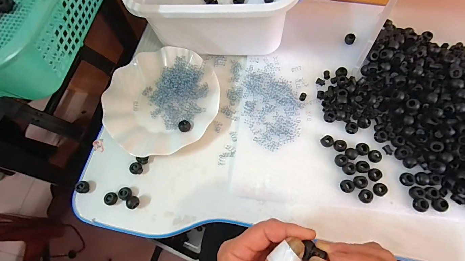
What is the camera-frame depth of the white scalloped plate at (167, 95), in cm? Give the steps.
Opposite edges: (100, 101), (219, 101)
Real size across the line of sight ≈ 19.2 cm
Apparent size = 219 - 100 = 119 px
Focal length ≈ 260 px
Depth = focal length * real size / apparent size = 260 * 19.2 / 119 = 41.9 cm
